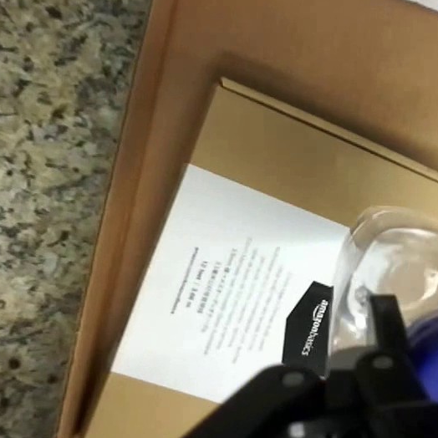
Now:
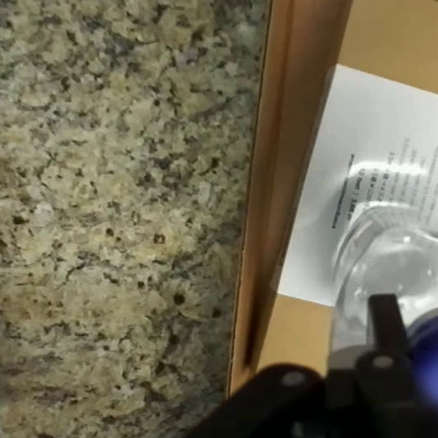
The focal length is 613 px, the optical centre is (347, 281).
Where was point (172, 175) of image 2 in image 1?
[19, 243]
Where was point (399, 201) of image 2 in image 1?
[238, 293]
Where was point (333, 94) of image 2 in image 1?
[183, 190]
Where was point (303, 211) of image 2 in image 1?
[144, 294]
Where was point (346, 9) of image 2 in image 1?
[203, 113]
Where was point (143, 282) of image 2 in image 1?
out of view
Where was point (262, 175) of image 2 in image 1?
[108, 256]
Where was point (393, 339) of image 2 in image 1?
on the gripper
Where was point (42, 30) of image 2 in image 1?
out of view
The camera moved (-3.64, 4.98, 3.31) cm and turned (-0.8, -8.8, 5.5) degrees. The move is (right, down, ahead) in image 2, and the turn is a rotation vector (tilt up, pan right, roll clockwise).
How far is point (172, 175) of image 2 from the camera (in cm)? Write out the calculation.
Match in image 1: (19, 243)
Lens distortion: small
With the camera's turn undone = (19, 243) rotated by (0.8, 8.8, -5.5) degrees = (129, 262)
Shift in y = 262 - 175 = 87 px
Pixels from centre = 262 - 281 = -19 px
Depth = (focal length * move down - pixels from centre * move ahead) / shift = (613 * 4.98 - (-19) * 3.31) / 87 = (3052.74 - (-62.89)) / 87 = 3115.63 / 87 = 35.8 cm
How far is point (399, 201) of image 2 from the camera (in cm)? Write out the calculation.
Match in image 1: (238, 293)
Lens distortion: small
With the camera's turn undone = (238, 293) rotated by (0.8, 8.8, -5.5) degrees = (334, 290)
Shift in y = 290 - 201 = 89 px
Pixels from centre = 290 - 281 = 9 px
Depth = (focal length * move down - pixels from centre * move ahead) / shift = (613 * 4.98 - 9 * 3.31) / 89 = (3052.74 - 29.79) / 89 = 3022.95 / 89 = 34.0 cm
